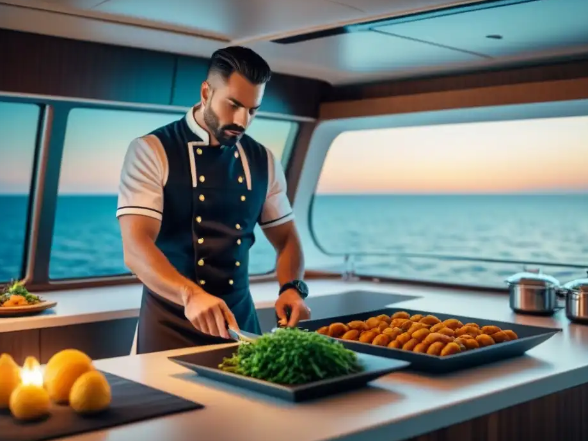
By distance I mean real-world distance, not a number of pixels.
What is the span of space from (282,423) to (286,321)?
2.85 feet

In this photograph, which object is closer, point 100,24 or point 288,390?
point 288,390

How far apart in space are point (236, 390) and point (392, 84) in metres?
2.89

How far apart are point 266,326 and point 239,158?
158 centimetres

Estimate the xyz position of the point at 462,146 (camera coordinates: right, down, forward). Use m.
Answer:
(6.08, -2.67, 28.45)

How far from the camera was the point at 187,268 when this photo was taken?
2.68 m

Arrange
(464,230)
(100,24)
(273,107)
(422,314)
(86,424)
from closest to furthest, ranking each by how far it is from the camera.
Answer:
(86,424)
(422,314)
(100,24)
(273,107)
(464,230)

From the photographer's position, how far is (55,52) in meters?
3.52

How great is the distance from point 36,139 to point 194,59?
2.89 feet

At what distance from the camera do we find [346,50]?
11.8 ft

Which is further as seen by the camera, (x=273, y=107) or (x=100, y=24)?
(x=273, y=107)

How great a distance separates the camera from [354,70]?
4.17m

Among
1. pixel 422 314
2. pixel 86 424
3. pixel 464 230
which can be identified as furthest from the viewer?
pixel 464 230

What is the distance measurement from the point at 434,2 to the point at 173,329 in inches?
56.4

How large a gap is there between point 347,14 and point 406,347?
1397 millimetres

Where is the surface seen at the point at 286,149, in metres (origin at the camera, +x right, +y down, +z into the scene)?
(-0.04, -0.44, 4.92)

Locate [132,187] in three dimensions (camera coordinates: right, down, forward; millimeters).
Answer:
(-512, -105, 2510)

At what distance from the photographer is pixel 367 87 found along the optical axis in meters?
4.48

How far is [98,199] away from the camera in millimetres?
30742

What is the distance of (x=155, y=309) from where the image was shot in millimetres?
2692

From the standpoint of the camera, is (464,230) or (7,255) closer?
(7,255)

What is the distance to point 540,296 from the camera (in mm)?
3173

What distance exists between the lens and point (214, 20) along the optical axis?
10.2 feet
